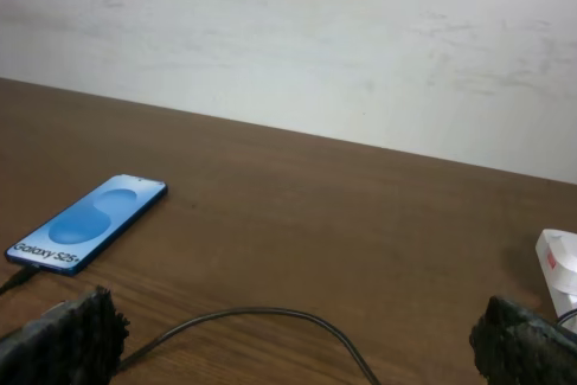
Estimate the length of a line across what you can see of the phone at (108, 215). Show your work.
Physical size ≈ 15.6 cm
Endpoints: (36, 265), (158, 181)
Apparent size = √((158 - 36)² + (265 - 181)²) = 148 px
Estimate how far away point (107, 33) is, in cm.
69.0
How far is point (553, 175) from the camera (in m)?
0.568
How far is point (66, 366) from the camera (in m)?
0.076
